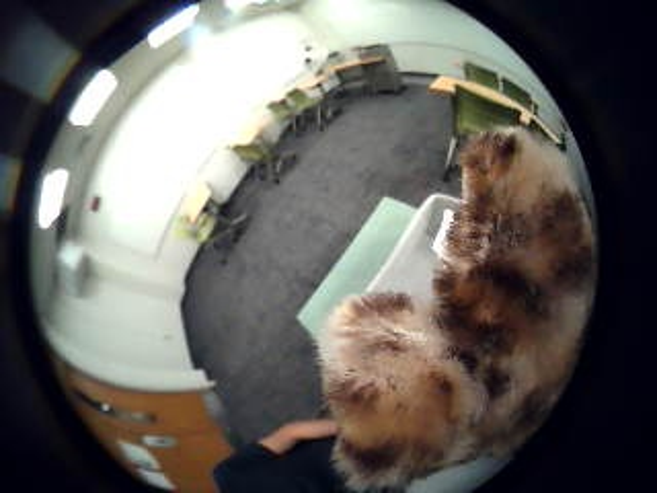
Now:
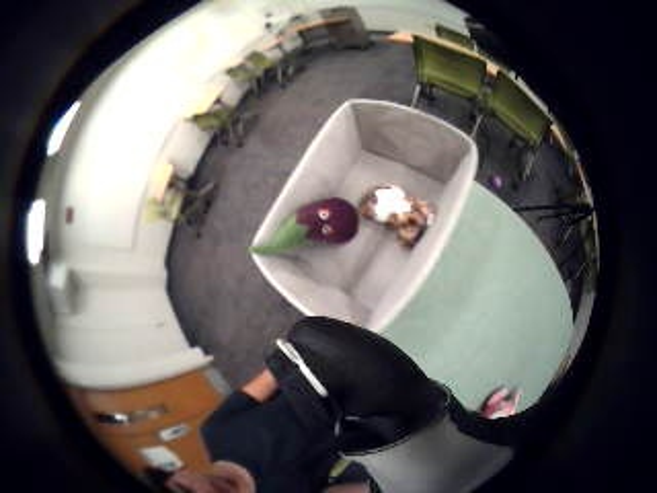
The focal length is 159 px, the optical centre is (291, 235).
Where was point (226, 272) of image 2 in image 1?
[247, 305]
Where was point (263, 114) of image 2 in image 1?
[301, 154]
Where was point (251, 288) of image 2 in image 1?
[270, 326]
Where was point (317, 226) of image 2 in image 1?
moved
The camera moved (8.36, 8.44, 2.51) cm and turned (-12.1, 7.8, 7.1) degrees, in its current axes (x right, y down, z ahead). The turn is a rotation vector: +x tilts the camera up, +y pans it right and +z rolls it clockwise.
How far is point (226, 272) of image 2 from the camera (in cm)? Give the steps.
Same point in image 1: (247, 305)
Lens distortion: small
Without the rotation = (247, 305) rotated by (12.1, -7.8, -7.1) degrees = (234, 276)
Shift in x = 234 − 226 = 8 px, too small to triangulate
Depth ≈ 172.7 cm
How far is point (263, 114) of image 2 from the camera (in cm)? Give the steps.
Same point in image 1: (301, 154)
Lens distortion: too large to triangulate
Depth ≈ 182.9 cm
